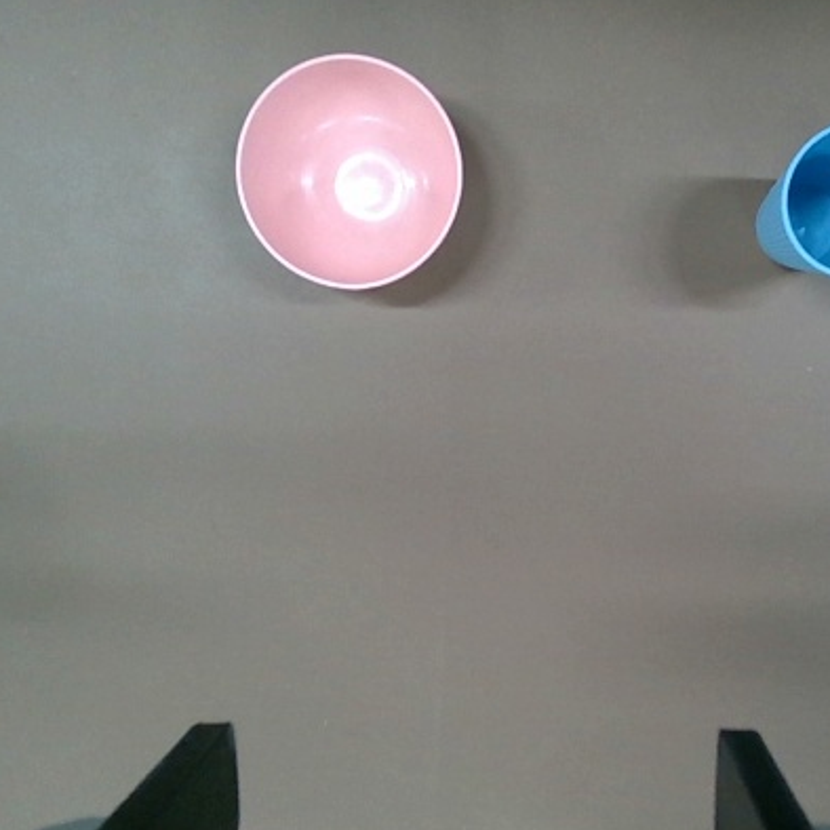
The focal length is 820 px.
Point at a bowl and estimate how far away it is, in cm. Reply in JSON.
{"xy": [348, 146], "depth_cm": 52.3}
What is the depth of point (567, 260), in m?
0.545
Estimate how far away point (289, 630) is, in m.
0.583
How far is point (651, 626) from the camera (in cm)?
58.0
